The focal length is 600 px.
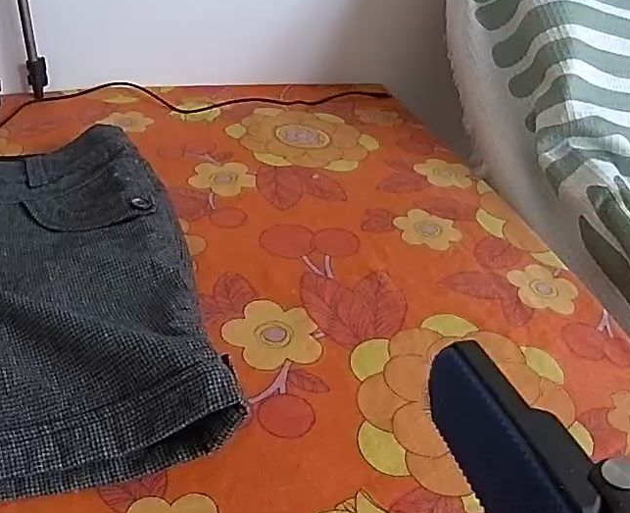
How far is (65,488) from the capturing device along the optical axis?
288 mm

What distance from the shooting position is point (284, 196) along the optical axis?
57.3 cm

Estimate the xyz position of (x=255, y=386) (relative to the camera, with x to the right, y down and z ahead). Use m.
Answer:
(-0.036, 0.083, 0.378)

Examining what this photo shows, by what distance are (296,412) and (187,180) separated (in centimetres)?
29.4

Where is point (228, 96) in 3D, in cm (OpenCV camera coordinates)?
(-11.1, -21.0, 76.9)

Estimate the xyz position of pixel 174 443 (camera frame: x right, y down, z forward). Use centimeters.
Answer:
(-7.3, 10.5, 31.9)

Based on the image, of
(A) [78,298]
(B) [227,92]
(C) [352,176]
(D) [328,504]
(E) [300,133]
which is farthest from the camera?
(B) [227,92]

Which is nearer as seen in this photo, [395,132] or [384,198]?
[384,198]

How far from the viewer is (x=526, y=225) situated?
582mm

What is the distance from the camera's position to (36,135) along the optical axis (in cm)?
62.2

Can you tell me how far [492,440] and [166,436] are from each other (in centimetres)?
26.0

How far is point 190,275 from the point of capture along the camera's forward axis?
43.7cm

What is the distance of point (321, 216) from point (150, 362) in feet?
0.860

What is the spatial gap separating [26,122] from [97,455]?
498 millimetres

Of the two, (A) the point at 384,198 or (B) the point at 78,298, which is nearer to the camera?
(B) the point at 78,298

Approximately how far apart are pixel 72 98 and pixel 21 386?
0.513 m

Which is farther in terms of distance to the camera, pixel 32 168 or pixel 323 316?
pixel 32 168

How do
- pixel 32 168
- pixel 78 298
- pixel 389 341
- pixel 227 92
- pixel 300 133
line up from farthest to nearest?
pixel 227 92 → pixel 300 133 → pixel 32 168 → pixel 389 341 → pixel 78 298

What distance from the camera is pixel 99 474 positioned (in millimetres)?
300

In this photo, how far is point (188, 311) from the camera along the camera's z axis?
15.16 inches

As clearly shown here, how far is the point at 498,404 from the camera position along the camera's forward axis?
98 mm

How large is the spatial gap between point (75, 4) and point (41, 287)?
0.465m

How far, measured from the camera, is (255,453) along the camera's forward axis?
335 mm
